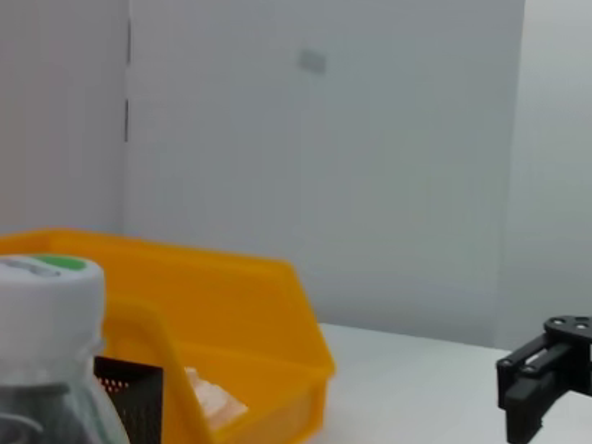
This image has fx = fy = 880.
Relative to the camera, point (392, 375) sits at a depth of 71 centimeters.
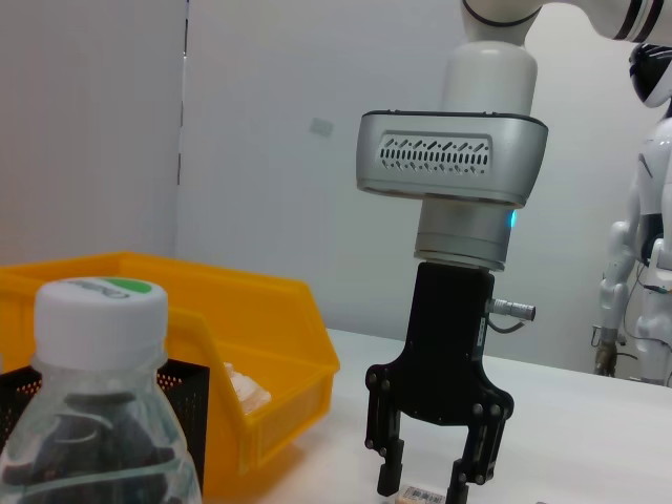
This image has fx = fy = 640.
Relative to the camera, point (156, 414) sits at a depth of 17 centimeters.
